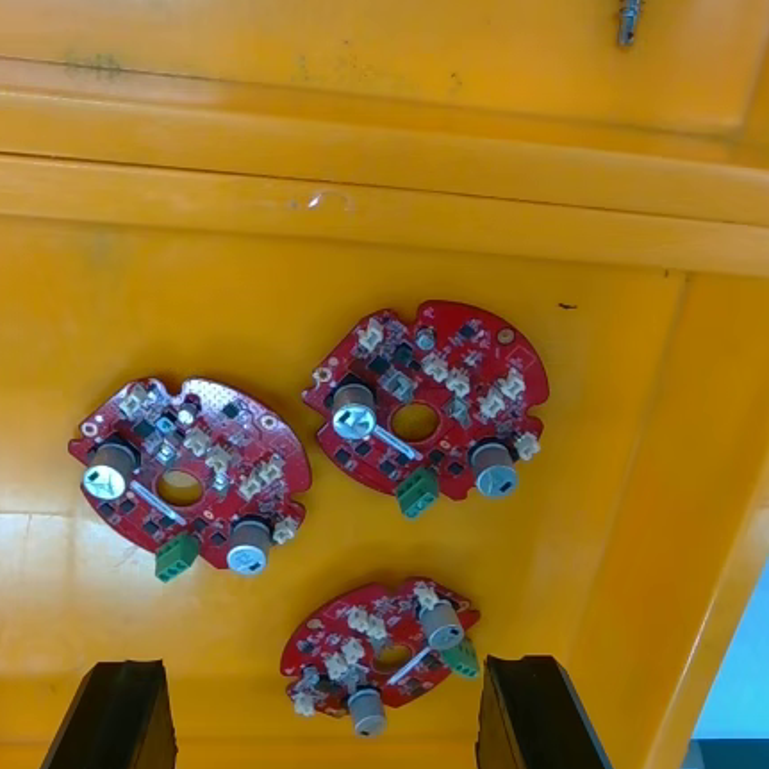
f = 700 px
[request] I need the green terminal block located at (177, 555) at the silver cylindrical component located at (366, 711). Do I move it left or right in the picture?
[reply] Right.
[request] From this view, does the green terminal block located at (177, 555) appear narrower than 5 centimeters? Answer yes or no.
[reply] Yes.
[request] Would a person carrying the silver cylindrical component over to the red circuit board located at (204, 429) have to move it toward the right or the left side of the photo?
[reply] Left.
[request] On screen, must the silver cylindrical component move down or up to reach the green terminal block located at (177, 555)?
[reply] Up.
